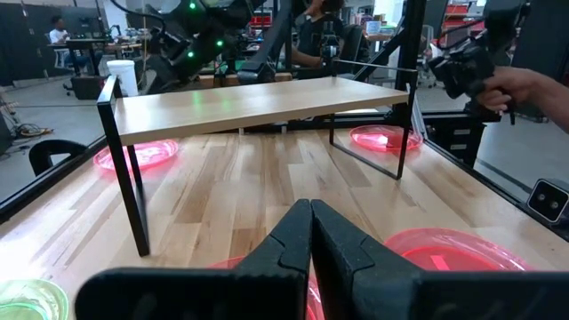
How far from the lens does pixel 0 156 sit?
2.758 meters

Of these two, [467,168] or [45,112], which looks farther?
[45,112]

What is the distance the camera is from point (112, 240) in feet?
1.185

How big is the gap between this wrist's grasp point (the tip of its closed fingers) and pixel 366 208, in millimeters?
328

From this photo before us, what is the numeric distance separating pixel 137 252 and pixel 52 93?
6.059 metres

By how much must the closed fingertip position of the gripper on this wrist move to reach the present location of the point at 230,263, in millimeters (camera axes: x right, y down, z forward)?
(-72, 93, 210)

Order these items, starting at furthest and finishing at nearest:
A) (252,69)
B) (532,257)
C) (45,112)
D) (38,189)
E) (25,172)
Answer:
1. (45,112)
2. (25,172)
3. (252,69)
4. (38,189)
5. (532,257)

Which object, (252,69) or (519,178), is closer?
(252,69)

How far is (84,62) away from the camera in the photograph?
4940mm

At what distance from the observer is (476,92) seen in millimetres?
476

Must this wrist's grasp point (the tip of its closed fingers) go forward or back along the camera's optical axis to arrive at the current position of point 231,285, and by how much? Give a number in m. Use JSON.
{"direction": "back", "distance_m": 0.076}

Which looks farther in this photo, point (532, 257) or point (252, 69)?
point (252, 69)

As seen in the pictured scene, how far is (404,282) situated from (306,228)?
0.129ft

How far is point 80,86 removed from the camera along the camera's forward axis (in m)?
4.668

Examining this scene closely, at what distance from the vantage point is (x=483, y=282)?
0.114ft

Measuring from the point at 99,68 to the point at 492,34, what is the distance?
6040mm

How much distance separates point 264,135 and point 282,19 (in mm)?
295

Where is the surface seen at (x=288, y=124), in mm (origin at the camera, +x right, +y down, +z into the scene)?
(5, -97, 743)

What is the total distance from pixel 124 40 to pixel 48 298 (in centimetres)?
578.1

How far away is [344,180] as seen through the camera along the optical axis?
1.634ft

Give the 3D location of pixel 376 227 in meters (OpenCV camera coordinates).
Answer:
(0.118, 0.085, 0.377)

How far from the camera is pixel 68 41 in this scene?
459.4 cm

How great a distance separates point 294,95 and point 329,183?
161 mm

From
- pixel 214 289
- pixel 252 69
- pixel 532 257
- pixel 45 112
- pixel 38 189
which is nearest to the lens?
pixel 214 289

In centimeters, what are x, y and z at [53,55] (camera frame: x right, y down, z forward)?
(-389.6, -179.0, 476.6)

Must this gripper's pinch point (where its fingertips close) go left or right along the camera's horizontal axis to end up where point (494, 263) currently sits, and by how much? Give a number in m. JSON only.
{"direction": "right", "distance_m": 0.212}

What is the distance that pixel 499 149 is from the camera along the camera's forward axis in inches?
103.35
